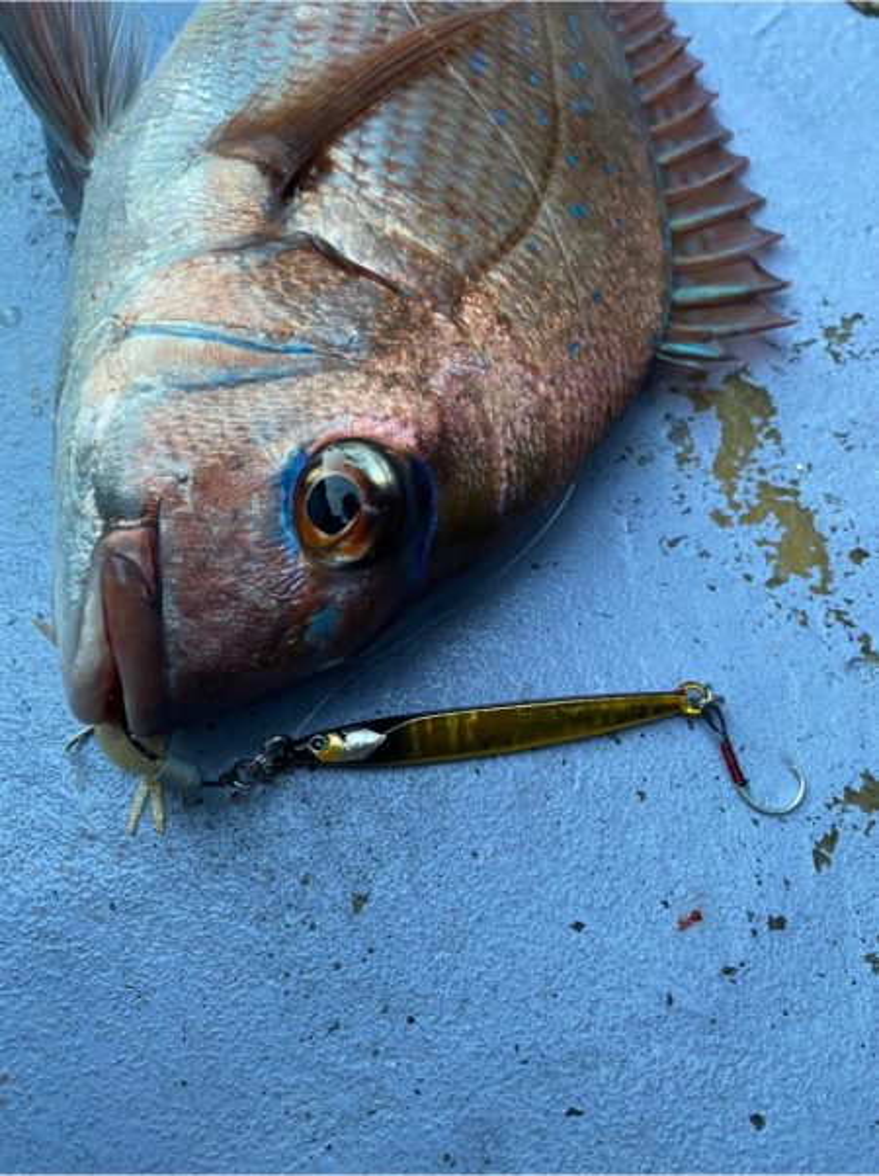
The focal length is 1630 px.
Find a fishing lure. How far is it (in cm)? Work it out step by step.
Pixel: (450, 741)
Opposite edges: (127, 764), (790, 758)
Span in the image = √((790 − 127)² + (764 − 758)²) = 663 px
Actual span ≈ 13.7 cm
Distance from the camera = focal length × actual span ÷ span in the image = 1630 × 13.7 ÷ 663 = 33.7 cm
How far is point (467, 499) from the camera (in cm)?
31.2
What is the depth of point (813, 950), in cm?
33.6
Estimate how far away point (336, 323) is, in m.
0.301
